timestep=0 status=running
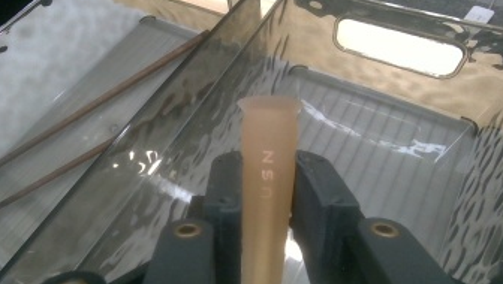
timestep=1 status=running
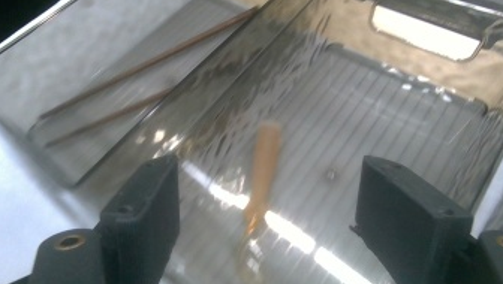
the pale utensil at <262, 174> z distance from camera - 26.0cm
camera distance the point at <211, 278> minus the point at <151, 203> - 15.3cm
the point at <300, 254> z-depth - 22.7cm
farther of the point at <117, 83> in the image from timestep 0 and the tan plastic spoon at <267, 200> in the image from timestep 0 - The point at <117, 83> in the image from timestep 0
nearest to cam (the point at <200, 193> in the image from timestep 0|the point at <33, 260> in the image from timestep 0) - The point at <33, 260> in the image from timestep 0
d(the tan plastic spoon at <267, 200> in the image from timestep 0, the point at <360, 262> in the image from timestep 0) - 2.7cm
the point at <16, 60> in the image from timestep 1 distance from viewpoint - 26.5cm
